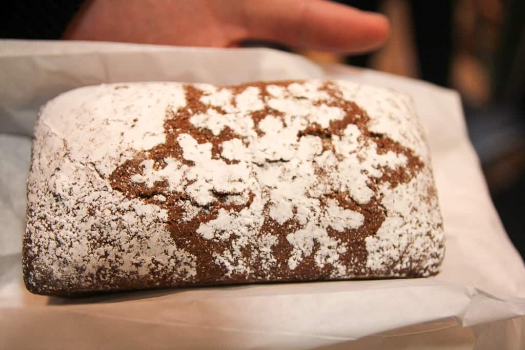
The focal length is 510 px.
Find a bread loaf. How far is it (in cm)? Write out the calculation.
Location: (227, 187)
Edge pixels: (29, 193), (432, 181)
Span in the image = sqrt((432 - 29)^2 + (193 - 181)^2) = 403 px
Real span ≈ 16.0 cm
Distance = focal length * real span / span in the image = 510 * 16.0 / 403 = 20.2 cm
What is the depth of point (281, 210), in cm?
20.0
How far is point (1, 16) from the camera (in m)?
0.24
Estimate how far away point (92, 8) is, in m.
0.26
